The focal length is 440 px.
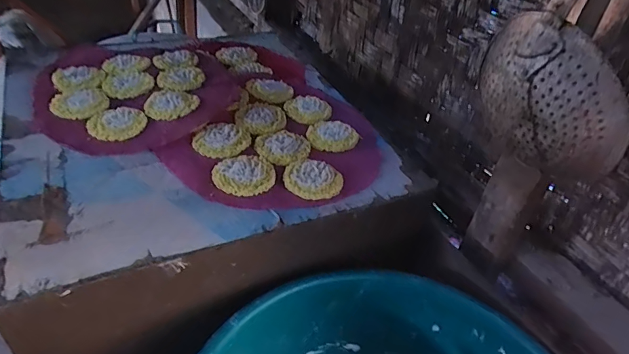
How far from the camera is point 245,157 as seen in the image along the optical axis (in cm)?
60.2

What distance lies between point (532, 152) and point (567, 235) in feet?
0.915

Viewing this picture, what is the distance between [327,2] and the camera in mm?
1106

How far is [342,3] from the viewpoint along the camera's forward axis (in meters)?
1.029

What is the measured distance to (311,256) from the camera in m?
0.559

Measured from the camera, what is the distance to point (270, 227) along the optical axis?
0.513 meters

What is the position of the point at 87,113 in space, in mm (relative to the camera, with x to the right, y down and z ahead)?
(-329, -92, 637)

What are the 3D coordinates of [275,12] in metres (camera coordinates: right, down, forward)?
(-0.112, -0.477, 1.279)

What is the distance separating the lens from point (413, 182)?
23.79 inches

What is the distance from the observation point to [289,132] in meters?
0.662

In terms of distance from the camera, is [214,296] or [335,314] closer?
[214,296]

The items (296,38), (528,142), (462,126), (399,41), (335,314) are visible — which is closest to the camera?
(528,142)

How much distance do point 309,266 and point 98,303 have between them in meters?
0.246

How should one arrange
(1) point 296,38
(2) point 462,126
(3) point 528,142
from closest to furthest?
(3) point 528,142
(2) point 462,126
(1) point 296,38

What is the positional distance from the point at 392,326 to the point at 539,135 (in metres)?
0.315

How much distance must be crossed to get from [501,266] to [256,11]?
1.002 metres

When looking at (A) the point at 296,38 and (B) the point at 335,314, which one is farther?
(A) the point at 296,38

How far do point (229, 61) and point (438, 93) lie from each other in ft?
1.318

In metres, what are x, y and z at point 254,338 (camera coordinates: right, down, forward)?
(-0.071, 0.193, 0.522)

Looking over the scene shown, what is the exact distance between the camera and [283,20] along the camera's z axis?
1.307 metres

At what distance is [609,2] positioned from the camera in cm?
43.1

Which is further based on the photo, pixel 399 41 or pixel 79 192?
pixel 399 41

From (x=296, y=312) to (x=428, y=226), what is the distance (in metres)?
0.221
